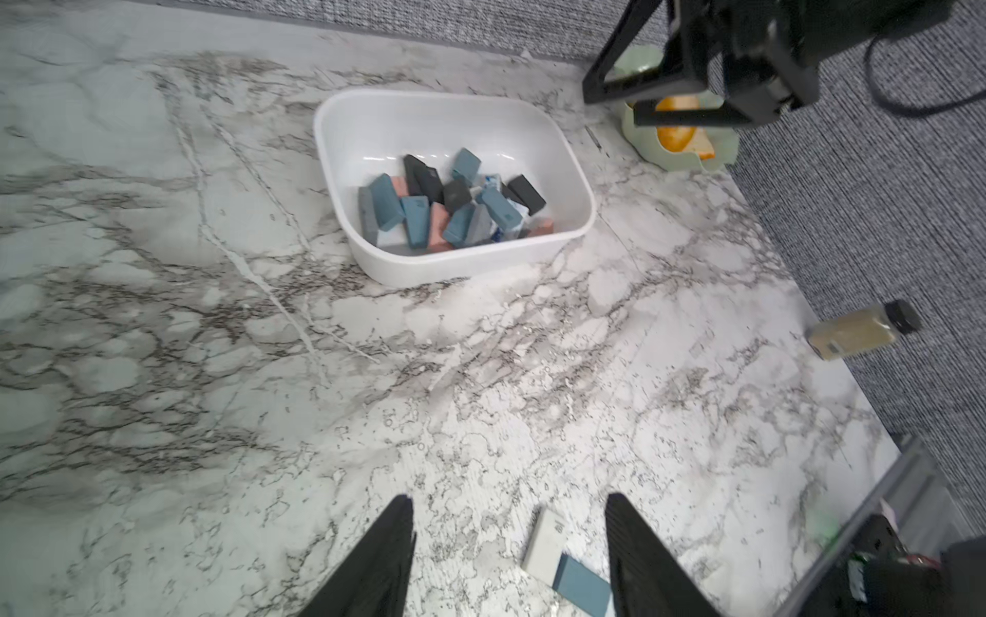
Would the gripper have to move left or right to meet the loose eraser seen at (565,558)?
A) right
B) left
A
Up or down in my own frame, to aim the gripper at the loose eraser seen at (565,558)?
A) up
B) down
B
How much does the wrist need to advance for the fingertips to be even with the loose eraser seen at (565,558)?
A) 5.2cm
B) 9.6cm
B
